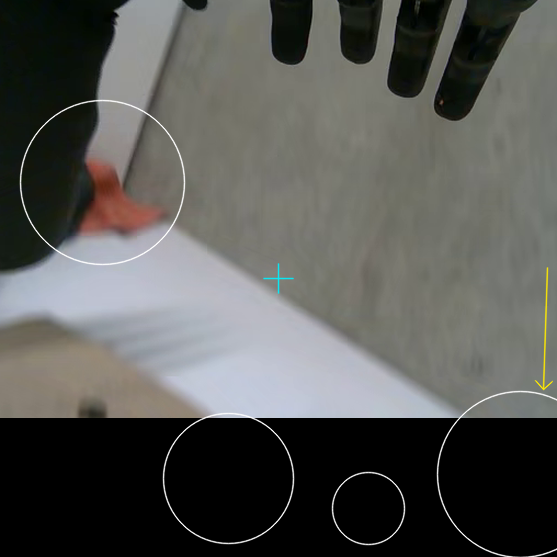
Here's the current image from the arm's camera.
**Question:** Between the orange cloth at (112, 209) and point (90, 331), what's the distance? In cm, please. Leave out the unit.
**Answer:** 39.9

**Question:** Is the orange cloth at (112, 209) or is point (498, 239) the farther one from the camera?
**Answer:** orange cloth at (112, 209)

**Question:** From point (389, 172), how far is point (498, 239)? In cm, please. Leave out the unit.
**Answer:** 17.8

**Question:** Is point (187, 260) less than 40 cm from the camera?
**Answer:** no

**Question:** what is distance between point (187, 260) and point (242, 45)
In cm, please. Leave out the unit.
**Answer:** 41.8

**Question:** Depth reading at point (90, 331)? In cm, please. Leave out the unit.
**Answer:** 43.5

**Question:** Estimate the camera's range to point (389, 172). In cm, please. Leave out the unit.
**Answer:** 65.8

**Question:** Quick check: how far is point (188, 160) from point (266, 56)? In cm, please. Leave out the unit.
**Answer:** 25.6

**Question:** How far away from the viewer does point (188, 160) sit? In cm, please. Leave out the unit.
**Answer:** 88.2

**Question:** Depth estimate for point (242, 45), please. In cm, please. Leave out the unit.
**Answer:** 82.7

